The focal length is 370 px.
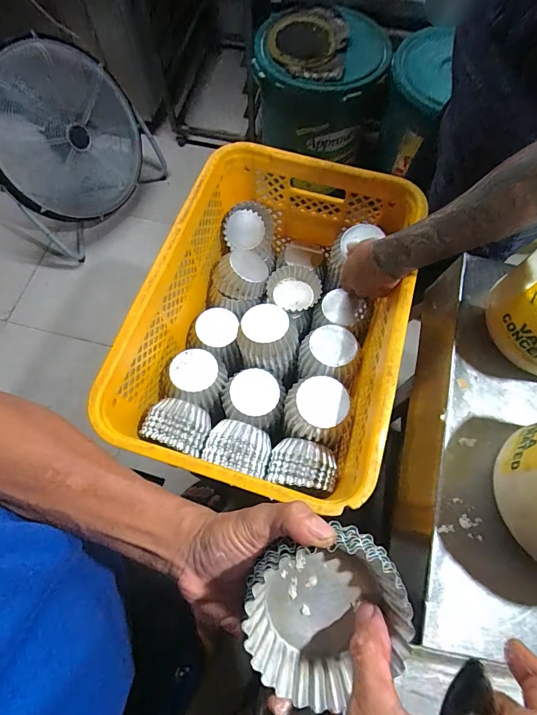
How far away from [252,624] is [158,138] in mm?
2095

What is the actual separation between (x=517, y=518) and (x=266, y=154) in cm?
62.0

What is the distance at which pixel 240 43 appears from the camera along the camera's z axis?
7.292 ft

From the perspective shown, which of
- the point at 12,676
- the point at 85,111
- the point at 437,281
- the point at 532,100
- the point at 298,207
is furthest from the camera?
the point at 85,111

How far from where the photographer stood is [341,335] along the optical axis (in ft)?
1.964

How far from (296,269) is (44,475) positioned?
547 millimetres

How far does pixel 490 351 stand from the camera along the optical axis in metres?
0.525

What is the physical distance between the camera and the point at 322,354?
0.582 metres

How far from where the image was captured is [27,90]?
125.9 cm

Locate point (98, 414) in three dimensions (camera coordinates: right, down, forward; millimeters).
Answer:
(-201, 68, 436)

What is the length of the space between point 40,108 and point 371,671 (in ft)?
5.683

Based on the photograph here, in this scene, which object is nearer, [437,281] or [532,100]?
[532,100]

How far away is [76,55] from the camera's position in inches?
46.06

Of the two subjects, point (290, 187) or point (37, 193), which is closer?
point (290, 187)

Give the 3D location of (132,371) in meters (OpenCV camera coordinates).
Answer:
(-0.188, 0.019, 0.507)

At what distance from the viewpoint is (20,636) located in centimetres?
22.2

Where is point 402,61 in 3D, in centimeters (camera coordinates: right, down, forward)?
(49.6, -109.6, 136.0)

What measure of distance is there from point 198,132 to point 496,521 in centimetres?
198.7

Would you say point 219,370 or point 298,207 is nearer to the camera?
point 219,370

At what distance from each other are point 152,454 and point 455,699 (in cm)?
33.0

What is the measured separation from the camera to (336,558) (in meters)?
0.247

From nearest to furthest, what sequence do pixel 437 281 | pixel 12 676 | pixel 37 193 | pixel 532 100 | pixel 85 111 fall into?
pixel 12 676 < pixel 532 100 < pixel 437 281 < pixel 85 111 < pixel 37 193

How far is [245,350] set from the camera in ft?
1.968
